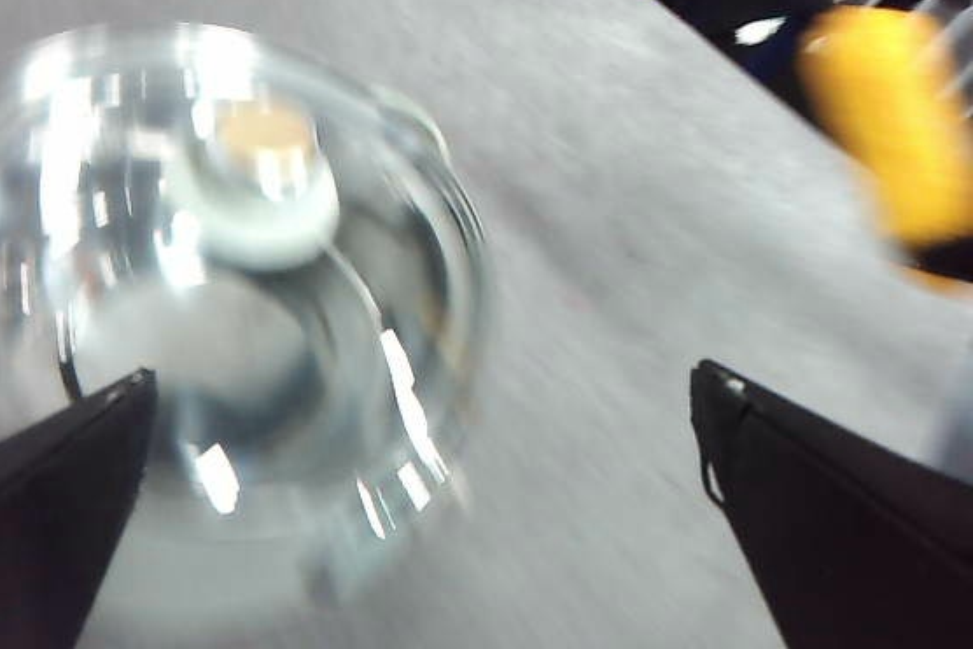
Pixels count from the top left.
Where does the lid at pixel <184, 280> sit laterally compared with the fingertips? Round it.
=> Left 12 cm.
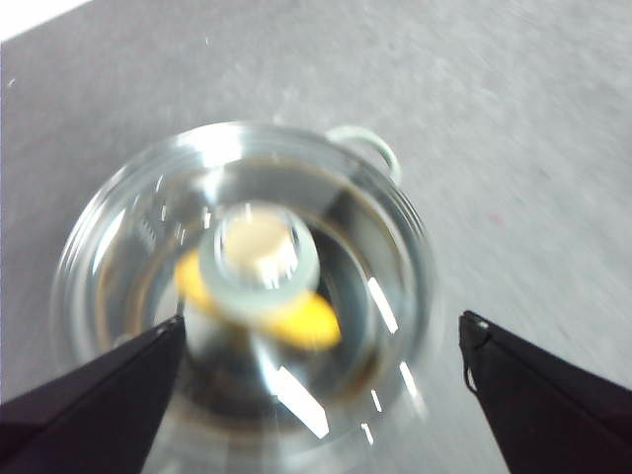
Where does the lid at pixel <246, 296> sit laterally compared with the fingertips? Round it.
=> Left 4 cm.
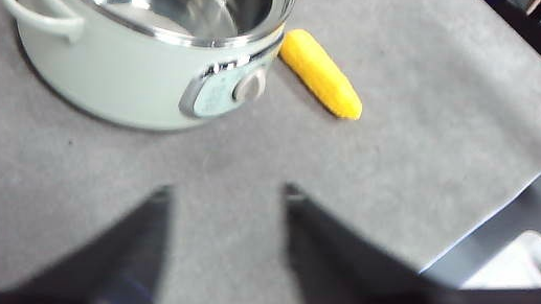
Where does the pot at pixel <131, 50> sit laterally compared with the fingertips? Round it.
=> Left 7 cm.
